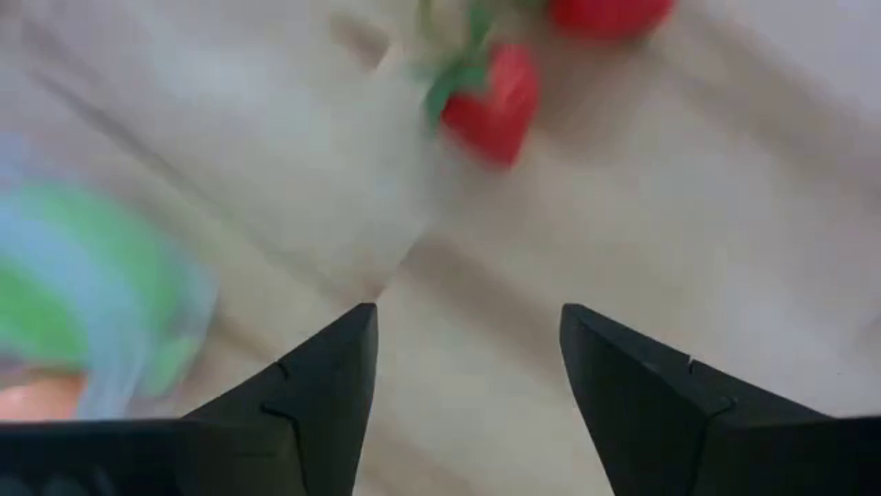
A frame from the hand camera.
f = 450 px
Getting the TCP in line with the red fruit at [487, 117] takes 0 inches to the right and 2 inches up.
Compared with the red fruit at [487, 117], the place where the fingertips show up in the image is lower.
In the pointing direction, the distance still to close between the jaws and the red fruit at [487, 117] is 1 inch.
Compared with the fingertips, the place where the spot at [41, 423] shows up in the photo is lower.
